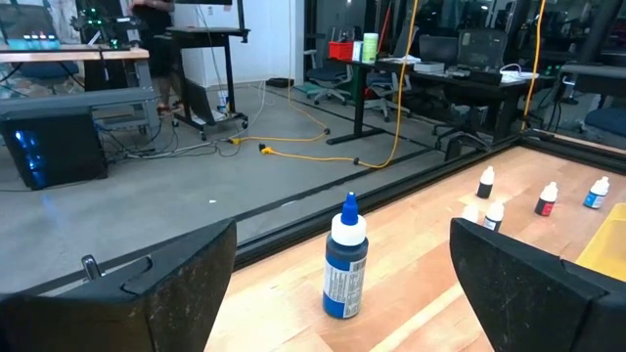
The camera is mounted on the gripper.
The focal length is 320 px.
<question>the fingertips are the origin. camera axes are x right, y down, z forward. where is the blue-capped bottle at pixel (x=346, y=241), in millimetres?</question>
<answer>(14, 28, 135)</answer>
